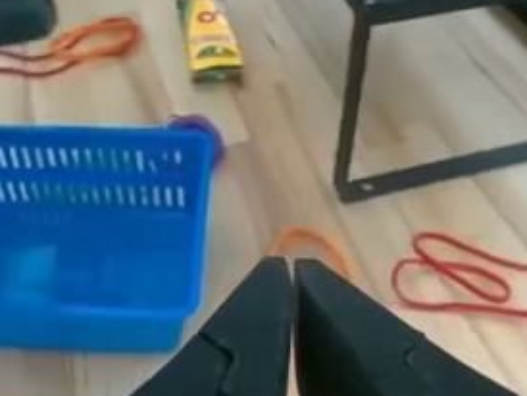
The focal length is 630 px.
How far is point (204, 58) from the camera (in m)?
0.446
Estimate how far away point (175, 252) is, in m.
0.348
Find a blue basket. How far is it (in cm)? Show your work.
Location: (58, 268)
Opposite edges: (23, 347), (32, 126)
Size in the image = sqrt((32 - 23)**2 + (347 - 126)**2) = 221 px
Real size ~ 11.5 cm
Distance from the camera = focal length * real size / size in the image = 630 * 11.5 / 221 = 32.8 cm
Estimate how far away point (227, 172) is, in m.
0.390
